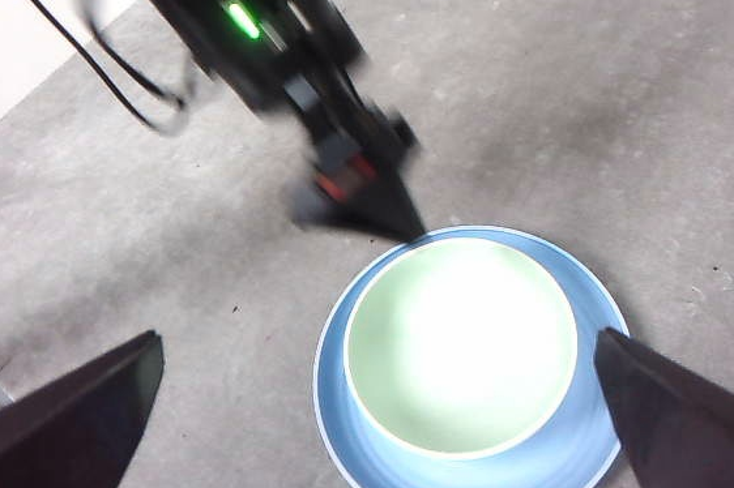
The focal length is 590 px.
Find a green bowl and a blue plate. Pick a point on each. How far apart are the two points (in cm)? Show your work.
Green bowl: at (462, 332), depth ≈ 39.7 cm
Blue plate: at (532, 482), depth ≈ 34.0 cm
Difference across the image ≈ 8.0 cm
Depth difference = 39.7 - 34.0 = 5.7 cm
Straight-line distance = √(difference across the image² + depth difference²) = √(8.0² + 5.7²) = 9.8 cm
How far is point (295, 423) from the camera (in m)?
0.401
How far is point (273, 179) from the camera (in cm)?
54.8
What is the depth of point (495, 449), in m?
0.340
